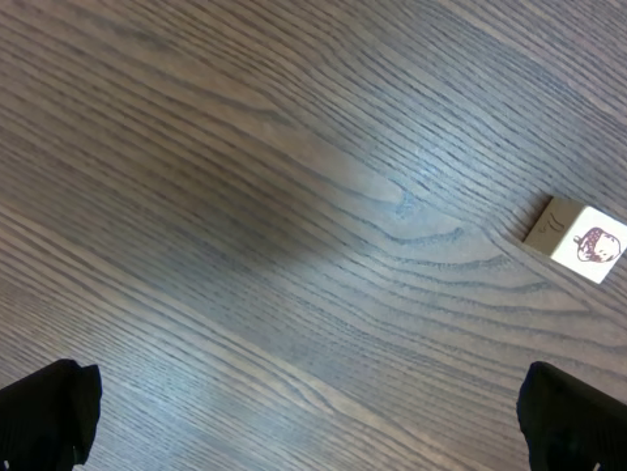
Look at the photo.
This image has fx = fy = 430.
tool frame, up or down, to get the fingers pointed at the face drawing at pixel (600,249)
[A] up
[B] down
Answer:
[B] down
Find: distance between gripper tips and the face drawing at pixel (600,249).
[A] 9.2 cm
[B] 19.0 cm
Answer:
[B] 19.0 cm
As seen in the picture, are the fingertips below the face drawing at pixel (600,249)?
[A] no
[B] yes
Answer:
[B] yes
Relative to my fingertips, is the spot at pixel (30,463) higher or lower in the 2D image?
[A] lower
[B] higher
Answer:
[A] lower
